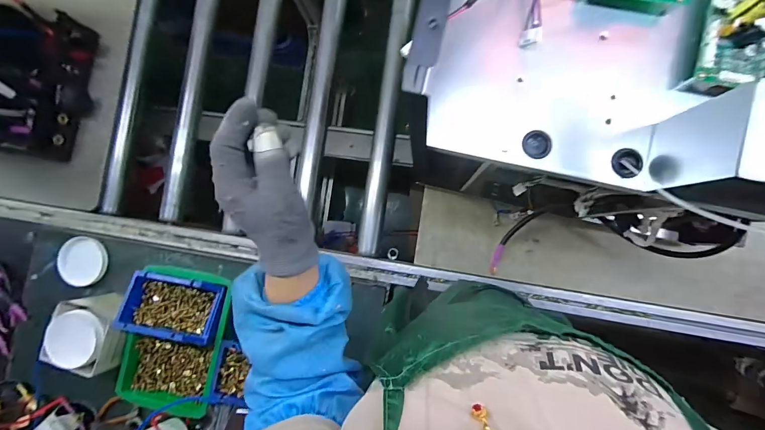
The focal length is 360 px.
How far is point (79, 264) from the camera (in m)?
0.72
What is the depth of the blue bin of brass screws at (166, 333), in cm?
63.1
